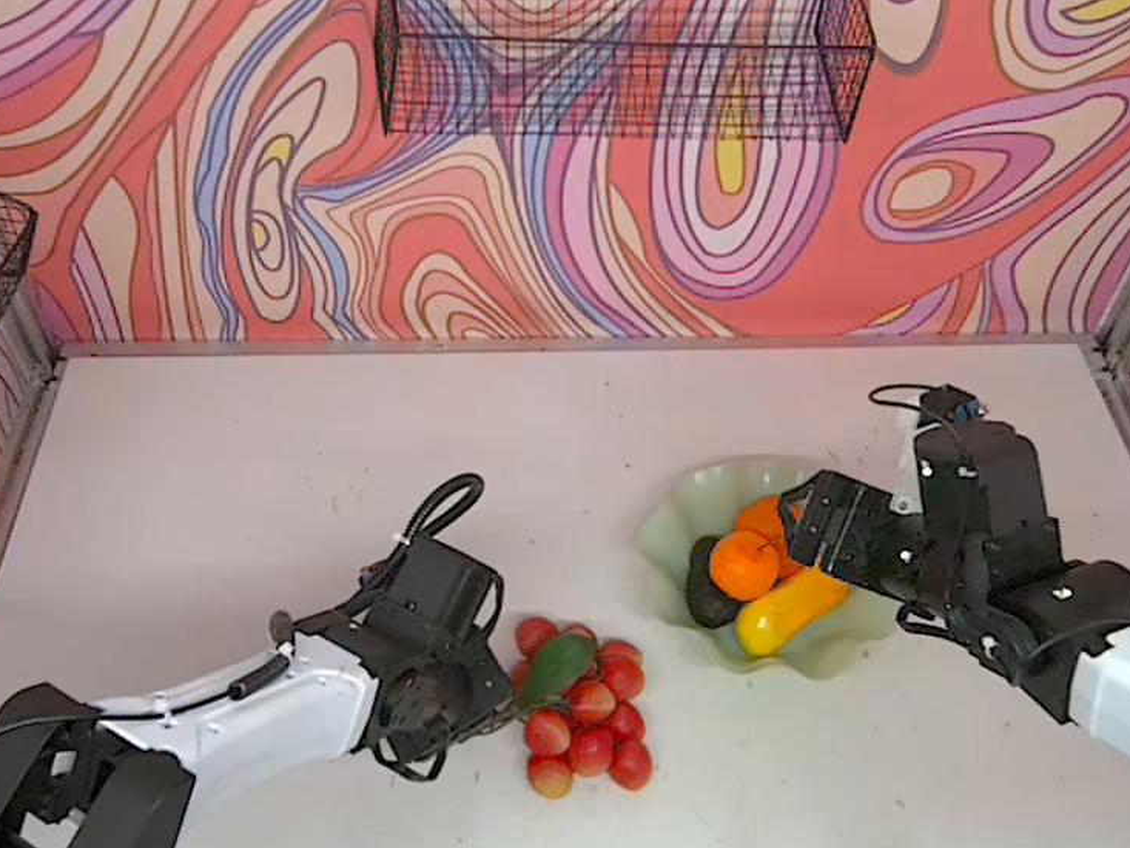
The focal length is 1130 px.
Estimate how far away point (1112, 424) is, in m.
1.19
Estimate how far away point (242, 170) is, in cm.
111.8
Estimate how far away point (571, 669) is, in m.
0.89
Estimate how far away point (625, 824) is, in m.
0.90
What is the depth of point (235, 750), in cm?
54.5
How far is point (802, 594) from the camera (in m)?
0.98
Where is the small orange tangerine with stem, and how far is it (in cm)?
(743, 568), 96.2 cm
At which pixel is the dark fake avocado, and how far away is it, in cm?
(709, 606), 97.7 cm
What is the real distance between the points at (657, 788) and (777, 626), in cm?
17.3
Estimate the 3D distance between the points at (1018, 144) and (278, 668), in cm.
89.7
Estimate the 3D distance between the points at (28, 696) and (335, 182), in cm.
73.1
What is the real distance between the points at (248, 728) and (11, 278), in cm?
53.8
